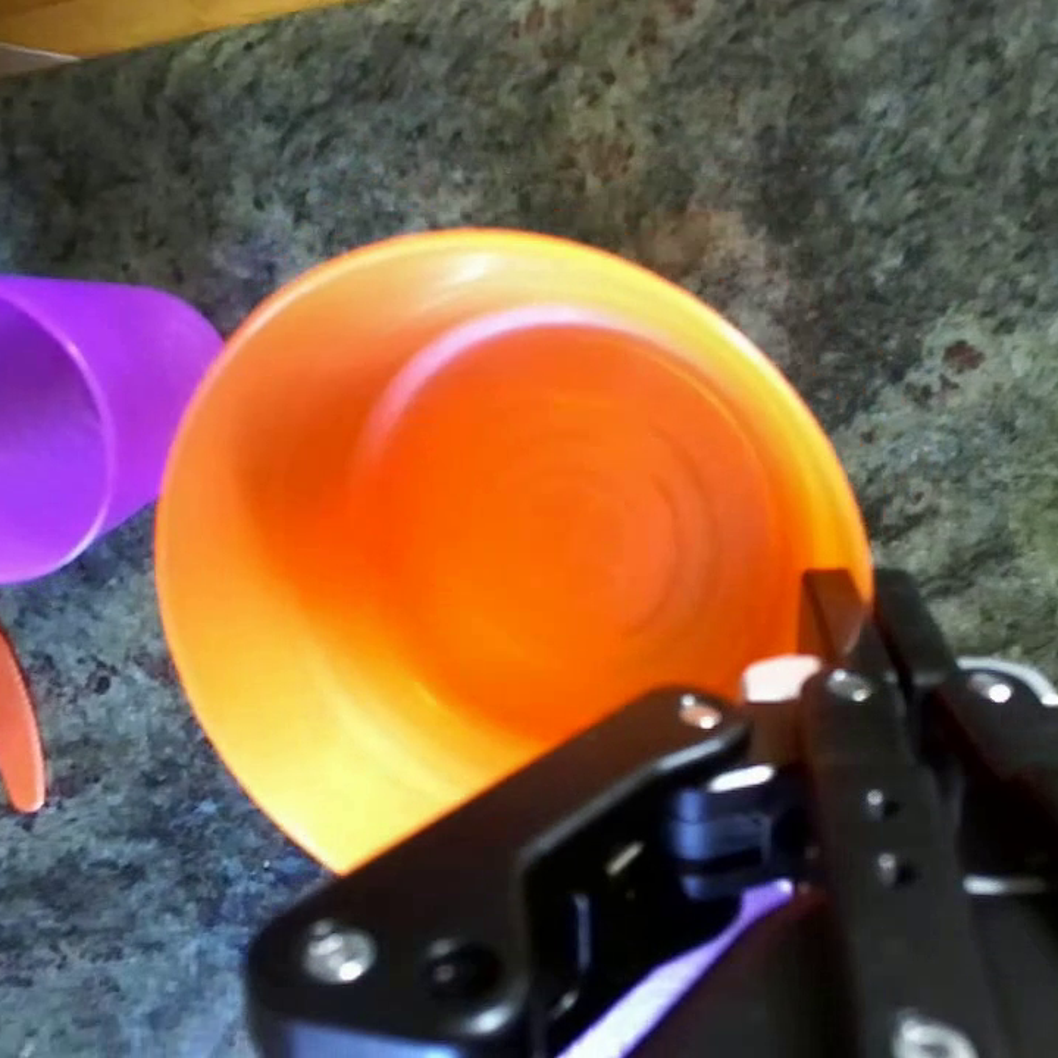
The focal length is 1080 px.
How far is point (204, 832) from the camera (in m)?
0.392
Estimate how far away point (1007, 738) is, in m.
0.117
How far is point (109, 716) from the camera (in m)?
0.382
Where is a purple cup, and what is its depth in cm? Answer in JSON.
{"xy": [5, 384], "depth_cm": 31.3}
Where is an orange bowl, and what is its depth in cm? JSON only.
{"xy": [507, 501], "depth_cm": 21.2}
